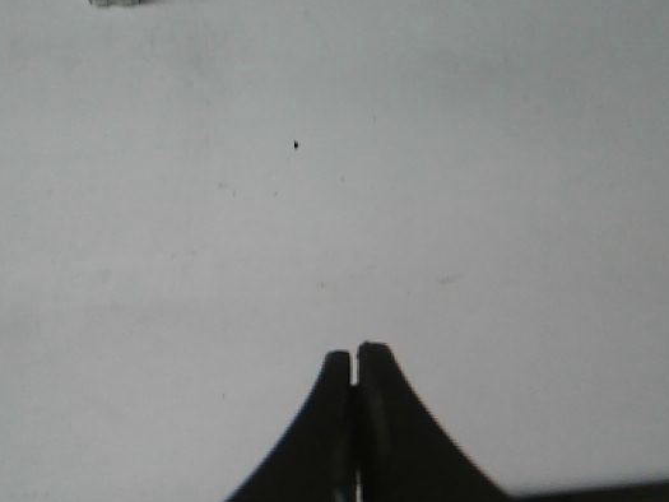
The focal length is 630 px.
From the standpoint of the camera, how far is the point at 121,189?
16.47 inches

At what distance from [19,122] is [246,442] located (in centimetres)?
26.3

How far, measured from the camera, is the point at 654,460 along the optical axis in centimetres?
37.8

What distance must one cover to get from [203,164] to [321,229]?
0.093 meters

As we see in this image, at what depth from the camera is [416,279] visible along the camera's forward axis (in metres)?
0.410

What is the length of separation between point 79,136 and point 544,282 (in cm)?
32.7

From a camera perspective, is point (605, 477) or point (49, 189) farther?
point (49, 189)

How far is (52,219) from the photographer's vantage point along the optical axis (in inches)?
16.05

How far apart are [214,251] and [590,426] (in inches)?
10.09

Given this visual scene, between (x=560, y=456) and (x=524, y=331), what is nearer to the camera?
(x=560, y=456)

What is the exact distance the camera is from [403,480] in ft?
0.241

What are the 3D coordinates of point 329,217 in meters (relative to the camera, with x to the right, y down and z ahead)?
(-0.003, -0.023, 0.422)

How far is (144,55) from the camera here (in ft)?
1.500

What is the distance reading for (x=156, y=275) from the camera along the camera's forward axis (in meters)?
0.399

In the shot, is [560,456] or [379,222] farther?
[379,222]

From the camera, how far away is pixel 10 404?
0.367 m

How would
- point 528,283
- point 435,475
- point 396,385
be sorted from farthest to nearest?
1. point 528,283
2. point 396,385
3. point 435,475

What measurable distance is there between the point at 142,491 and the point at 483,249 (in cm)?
25.3

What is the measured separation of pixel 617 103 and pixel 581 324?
181 millimetres

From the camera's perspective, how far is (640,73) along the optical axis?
48.3cm

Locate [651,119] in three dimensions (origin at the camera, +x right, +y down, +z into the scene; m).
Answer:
(0.240, -0.100, 0.468)

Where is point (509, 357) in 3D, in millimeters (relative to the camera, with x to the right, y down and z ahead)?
(110, 67, 395)

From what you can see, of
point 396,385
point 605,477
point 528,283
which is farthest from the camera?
point 528,283
